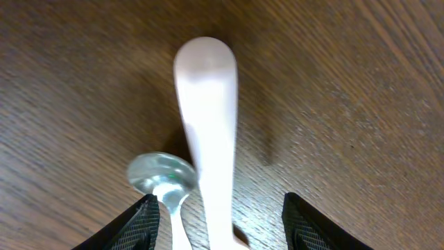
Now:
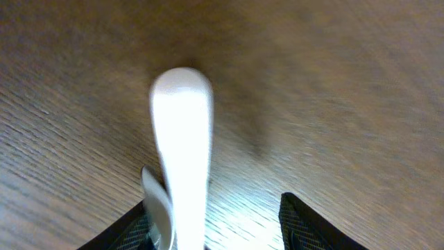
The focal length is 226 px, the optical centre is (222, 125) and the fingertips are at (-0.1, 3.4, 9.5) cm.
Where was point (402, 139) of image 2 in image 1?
[401, 133]
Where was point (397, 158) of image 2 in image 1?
[393, 154]
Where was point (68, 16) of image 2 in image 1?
out of view
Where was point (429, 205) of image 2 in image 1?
[425, 209]
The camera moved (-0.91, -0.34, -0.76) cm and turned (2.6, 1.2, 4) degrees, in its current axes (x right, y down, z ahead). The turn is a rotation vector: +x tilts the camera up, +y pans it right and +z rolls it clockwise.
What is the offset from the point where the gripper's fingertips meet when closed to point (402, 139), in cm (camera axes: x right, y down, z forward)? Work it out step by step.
In image 1: (401, 133)
Lens distortion: small
Corrected for the turn = (401, 133) rotated by (-2.6, -1.2, -4) degrees = (394, 131)
Parallax in x = 394 - 402 = -8 px, too small to triangulate
Depth by eye ~ 12.0 cm
Right of the camera = (x - centre x) * depth / focal length = (402 - 222) * 12.0 / 226 = 9.6 cm
Down from the camera = (y - centre y) * depth / focal length = (139 - 125) * 12.0 / 226 = 0.7 cm
Offset = (right, down, depth) - fingertips = (9.6, 0.7, 12.0) - (-0.1, 3.4, 9.5) = (9.7, -2.7, 2.5) cm
If I closed now, would that point be between the fingertips? no
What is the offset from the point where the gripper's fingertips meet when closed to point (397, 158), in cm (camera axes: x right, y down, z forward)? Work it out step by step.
In image 1: (393, 154)
Lens distortion: small
Corrected for the turn = (393, 154) rotated by (-2.6, -1.2, -4) degrees = (389, 152)
Parallax in x = 389 - 397 = -8 px, too small to triangulate
Depth by eye ~ 12.3 cm
Right of the camera = (x - centre x) * depth / focal length = (397 - 222) * 12.3 / 226 = 9.5 cm
Down from the camera = (y - centre y) * depth / focal length = (158 - 125) * 12.3 / 226 = 1.8 cm
Offset = (right, down, depth) - fingertips = (9.5, 1.8, 12.3) - (-0.1, 3.4, 9.5) = (9.6, -1.6, 2.8) cm
If I closed now, would that point be between the fingertips? no
